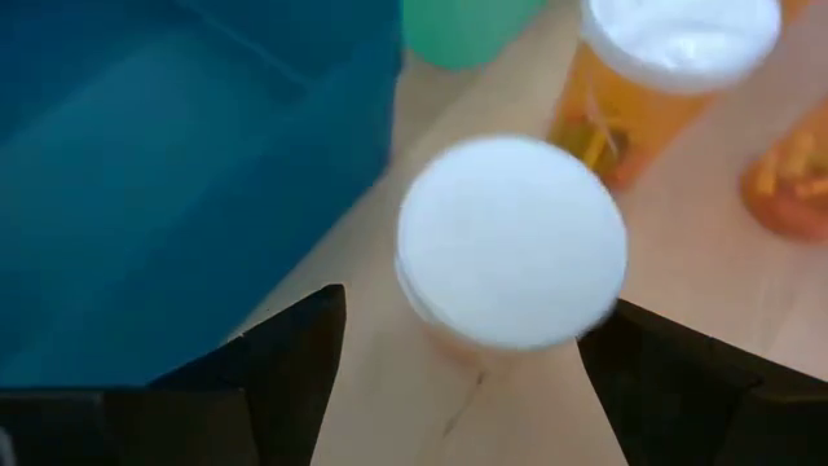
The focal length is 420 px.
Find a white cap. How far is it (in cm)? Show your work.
Location: (512, 233)
Edges: (397, 242), (625, 242)
Size in pixels = 625 - 397 = 228 px
Physical size ≈ 4.8 cm
Distance from the camera = focal length × physical size / size in pixels = 420 × 4.8 / 228 = 8.8 cm
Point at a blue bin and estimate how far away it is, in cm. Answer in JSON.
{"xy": [197, 110], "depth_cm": 18.7}
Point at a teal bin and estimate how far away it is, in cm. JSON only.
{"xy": [458, 30], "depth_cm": 16.6}
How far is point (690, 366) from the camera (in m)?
0.065
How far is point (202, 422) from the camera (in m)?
0.050
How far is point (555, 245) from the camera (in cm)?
8.7
